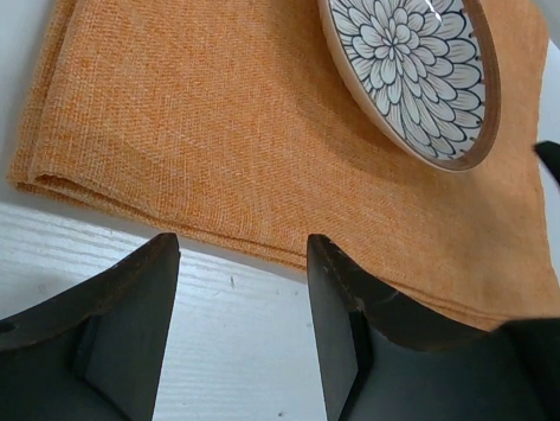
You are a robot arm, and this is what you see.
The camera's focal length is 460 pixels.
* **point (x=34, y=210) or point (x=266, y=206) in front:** point (x=34, y=210)
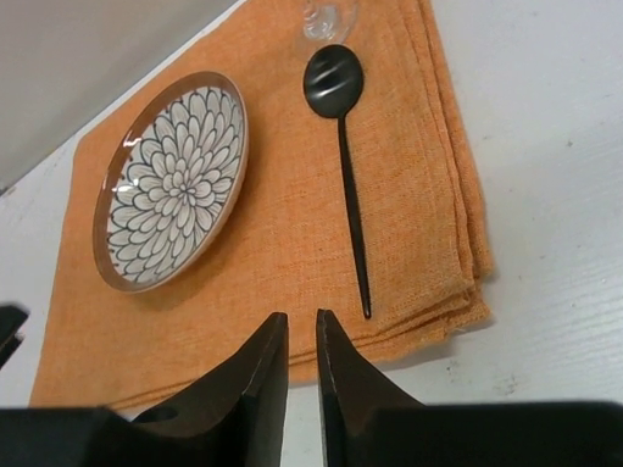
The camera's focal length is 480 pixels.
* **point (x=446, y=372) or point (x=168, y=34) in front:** point (x=446, y=372)
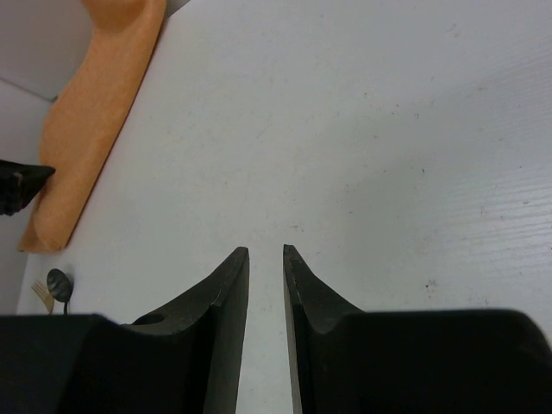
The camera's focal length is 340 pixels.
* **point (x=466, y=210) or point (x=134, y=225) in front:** point (x=466, y=210)
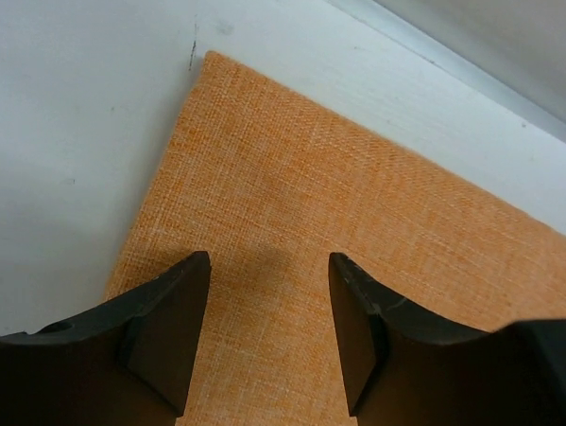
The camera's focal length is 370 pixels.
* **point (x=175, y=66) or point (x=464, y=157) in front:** point (x=175, y=66)
